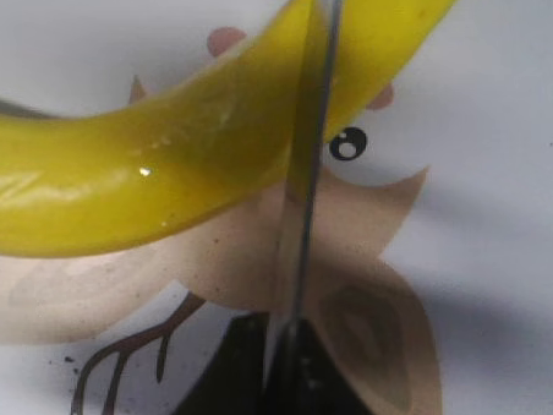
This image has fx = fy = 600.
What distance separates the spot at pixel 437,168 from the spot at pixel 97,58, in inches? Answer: Roughly 4.0 in.
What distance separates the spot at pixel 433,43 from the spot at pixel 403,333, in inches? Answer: Roughly 3.3 in.
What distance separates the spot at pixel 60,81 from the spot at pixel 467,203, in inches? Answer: Roughly 4.8 in.
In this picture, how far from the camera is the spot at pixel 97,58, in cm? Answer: It's about 16.4 cm away.
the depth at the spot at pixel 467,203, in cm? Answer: I'd estimate 17.9 cm.
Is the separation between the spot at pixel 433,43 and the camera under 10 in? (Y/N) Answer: Y
